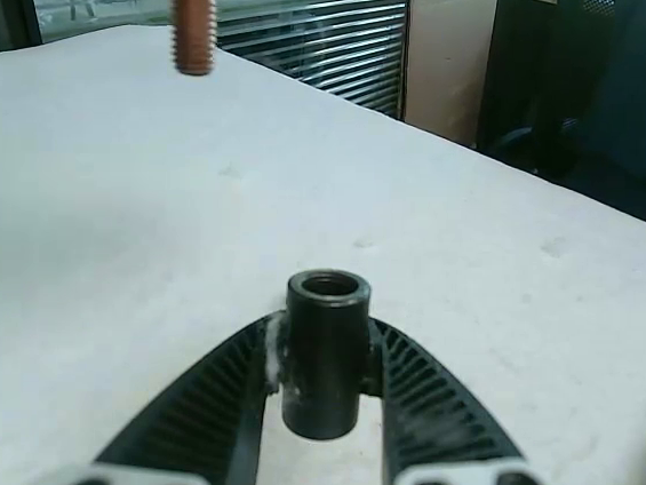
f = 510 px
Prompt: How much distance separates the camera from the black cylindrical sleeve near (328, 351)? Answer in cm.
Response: about 12.0 cm

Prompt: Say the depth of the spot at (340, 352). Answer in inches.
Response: about 4.8 in

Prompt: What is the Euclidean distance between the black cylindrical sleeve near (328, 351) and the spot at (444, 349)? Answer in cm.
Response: about 18.0 cm

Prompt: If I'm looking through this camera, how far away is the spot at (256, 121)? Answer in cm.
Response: about 49.5 cm

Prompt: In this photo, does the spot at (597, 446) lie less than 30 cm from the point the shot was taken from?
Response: yep

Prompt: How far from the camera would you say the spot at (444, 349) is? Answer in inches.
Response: about 11.2 in

